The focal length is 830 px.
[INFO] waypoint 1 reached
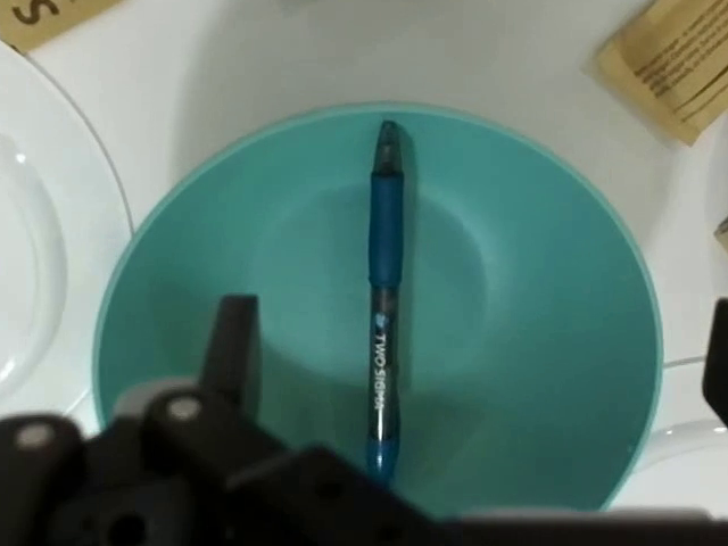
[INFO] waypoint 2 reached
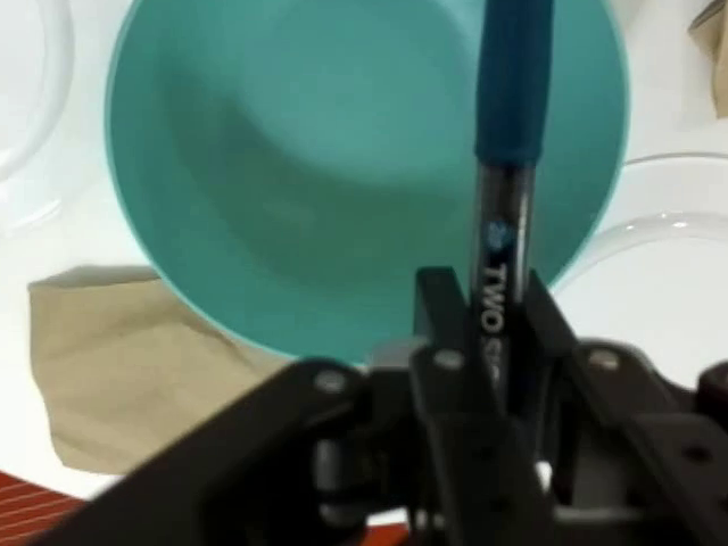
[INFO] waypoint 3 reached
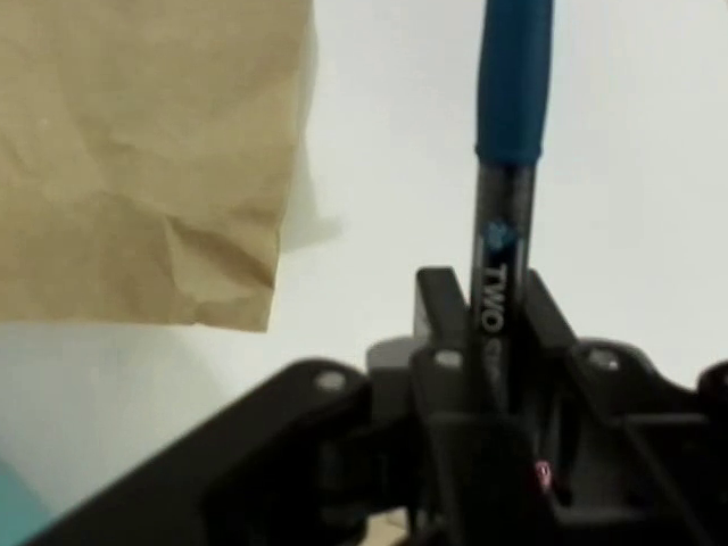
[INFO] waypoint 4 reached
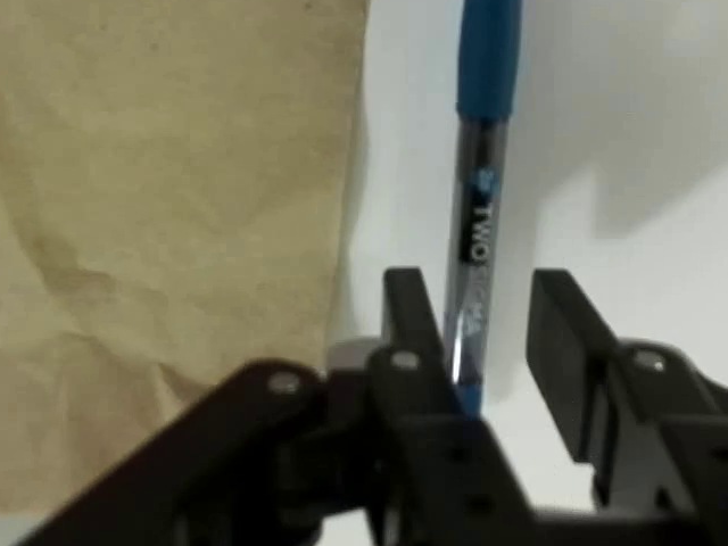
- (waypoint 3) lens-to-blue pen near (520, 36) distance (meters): 0.14
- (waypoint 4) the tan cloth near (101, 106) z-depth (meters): 0.17
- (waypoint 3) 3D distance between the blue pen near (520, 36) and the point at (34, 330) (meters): 0.22
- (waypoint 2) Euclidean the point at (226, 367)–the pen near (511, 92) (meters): 0.26
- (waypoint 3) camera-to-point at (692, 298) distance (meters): 0.31
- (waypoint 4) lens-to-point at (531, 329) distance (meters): 0.17
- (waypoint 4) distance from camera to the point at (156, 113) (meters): 0.17
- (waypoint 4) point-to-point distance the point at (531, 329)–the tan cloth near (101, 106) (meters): 0.10
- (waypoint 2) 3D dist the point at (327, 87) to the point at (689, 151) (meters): 0.15
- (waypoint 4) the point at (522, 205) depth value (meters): 0.19
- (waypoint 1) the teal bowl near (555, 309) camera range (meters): 0.29
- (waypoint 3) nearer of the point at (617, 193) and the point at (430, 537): point at (430, 537)
